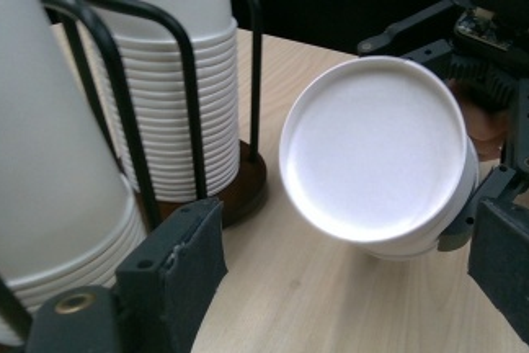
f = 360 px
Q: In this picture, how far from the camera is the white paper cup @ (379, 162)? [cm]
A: 10.2
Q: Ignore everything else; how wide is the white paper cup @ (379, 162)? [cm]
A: 5.7
